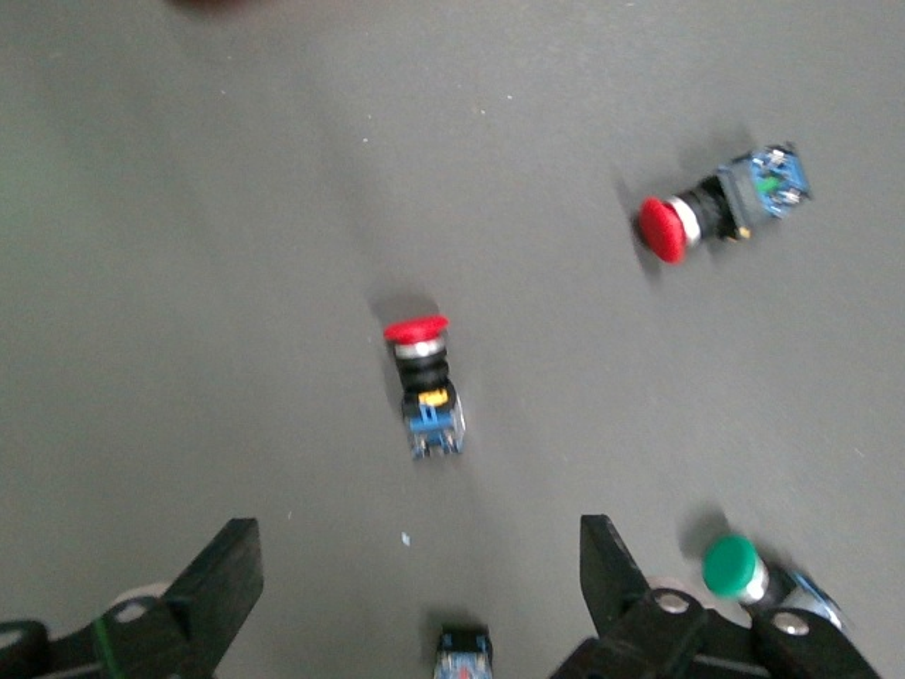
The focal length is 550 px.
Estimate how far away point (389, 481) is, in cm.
35.4
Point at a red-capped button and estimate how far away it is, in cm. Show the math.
Location: (413, 331)
Opposite edges: (384, 336), (448, 324)
Span in the image = sqrt((448 - 384)^2 + (336 - 324)^2) = 65 px
Physical span: about 3.6 cm
Depth = focal length * physical span / span in the image = 550 * 3.6 / 65 = 30.5 cm
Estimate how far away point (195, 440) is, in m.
0.359
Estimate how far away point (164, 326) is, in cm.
34.6
